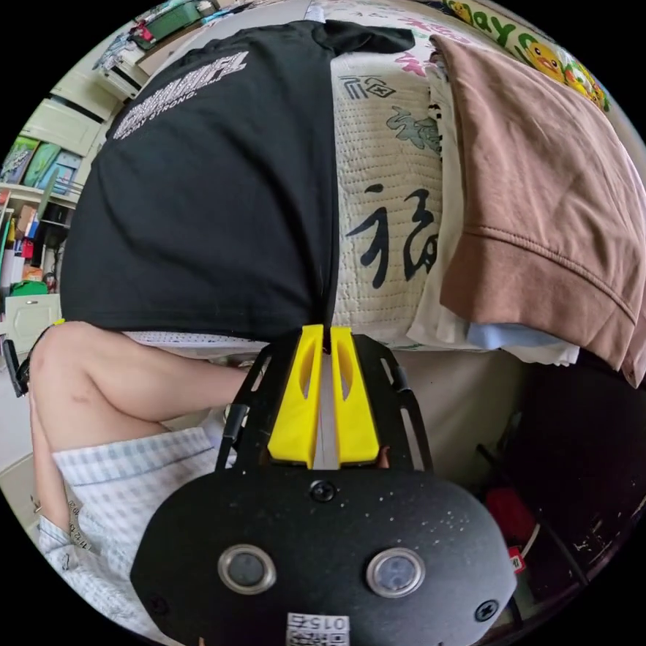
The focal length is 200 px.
**How distant is the point at (289,463) from the point at (337,189) in cm? Number only.**
23.1

**Distance of the point at (364,328) from the lens in cm? Number only.**
22.3

**Could you estimate how far the point at (174,309) is from the camera in cm? Number only.**
21.2

**Which is closer to the camera if you compare the point at (372,252) and the point at (289,463)?**
point at (289,463)

**I'd like the distance from the camera to the point at (232,335). (in cm) Number only.**
22.3

**Can you estimate how far the point at (232,335) is from the point at (174,309) in cm? Number only.**
8.3

**Give me the depth of the point at (337,189). (in cm) Number only.**
19.1

